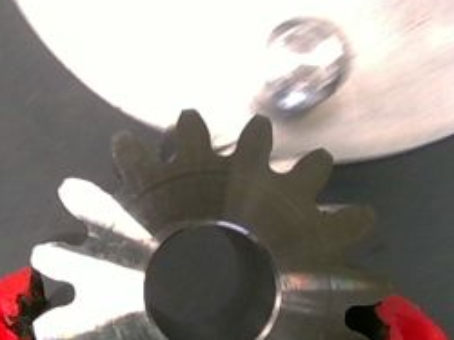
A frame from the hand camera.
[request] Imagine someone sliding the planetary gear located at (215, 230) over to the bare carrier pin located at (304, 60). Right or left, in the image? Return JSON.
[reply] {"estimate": "right"}
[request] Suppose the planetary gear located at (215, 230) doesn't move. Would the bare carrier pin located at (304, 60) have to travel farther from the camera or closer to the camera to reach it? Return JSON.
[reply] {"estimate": "closer"}
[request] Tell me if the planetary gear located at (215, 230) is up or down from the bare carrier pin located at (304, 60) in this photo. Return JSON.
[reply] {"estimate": "down"}
